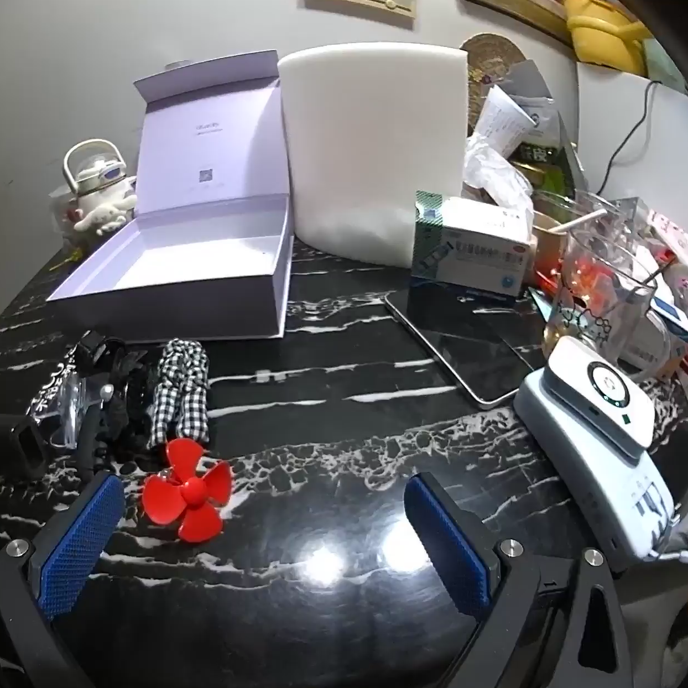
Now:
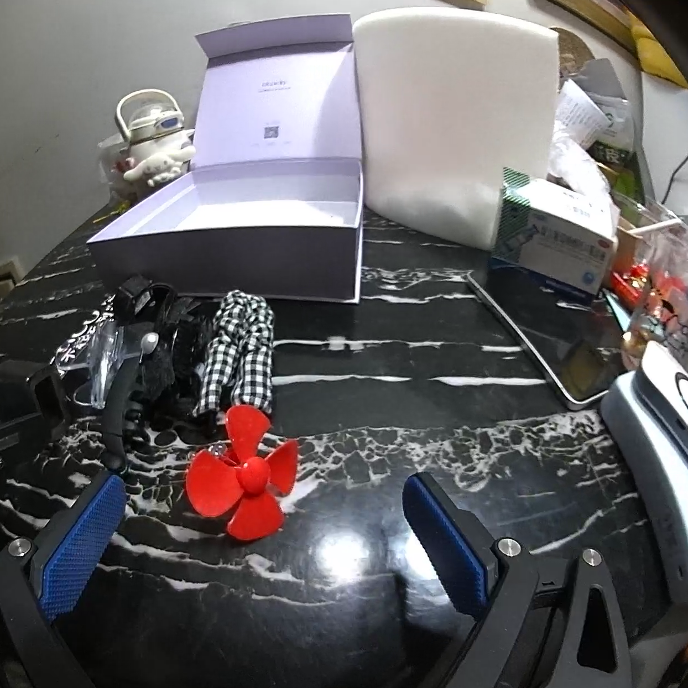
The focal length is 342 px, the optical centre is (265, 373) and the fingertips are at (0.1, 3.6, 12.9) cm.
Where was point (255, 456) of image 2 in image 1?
[193, 477]
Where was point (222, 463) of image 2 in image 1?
[169, 484]
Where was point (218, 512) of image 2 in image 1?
[167, 522]
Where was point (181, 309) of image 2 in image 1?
[130, 361]
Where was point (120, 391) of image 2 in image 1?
[88, 433]
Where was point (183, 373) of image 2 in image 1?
[136, 415]
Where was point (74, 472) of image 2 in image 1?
[58, 502]
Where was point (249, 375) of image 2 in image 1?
[188, 412]
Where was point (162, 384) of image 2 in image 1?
[119, 425]
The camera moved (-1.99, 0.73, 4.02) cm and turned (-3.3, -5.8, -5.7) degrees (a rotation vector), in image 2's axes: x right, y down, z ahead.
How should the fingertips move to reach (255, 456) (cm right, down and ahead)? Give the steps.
In image 1: (193, 477)
Lens distortion: too large to triangulate
Depth by eye ≈ 12.9 cm
Right of the camera = (x - centre x) · depth / focal length = (255 - 265) · 12.9 / 342 = -0.4 cm
Down from the camera = (y - centre y) · depth / focal length = (456 - 373) · 12.9 / 342 = 3.1 cm
From the fingertips = (right, down, depth) - fingertips = (-0.4, 3.1, 12.9) - (0.1, 3.6, 12.9) = (-0.5, -0.5, 0.0) cm
Between the fingers? yes
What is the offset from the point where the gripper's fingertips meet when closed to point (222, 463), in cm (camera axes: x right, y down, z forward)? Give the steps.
In image 1: (169, 484)
Lens distortion: too large to triangulate
Depth by eye ≈ 12.3 cm
Right of the camera = (x - centre x) · depth / focal length = (222 - 265) · 12.3 / 342 = -1.5 cm
Down from the camera = (y - centre y) · depth / focal length = (463 - 373) · 12.3 / 342 = 3.2 cm
From the fingertips = (right, down, depth) - fingertips = (-1.5, 3.2, 12.3) - (0.1, 3.6, 12.9) = (-1.6, -0.4, -0.6) cm
Between the fingers? yes
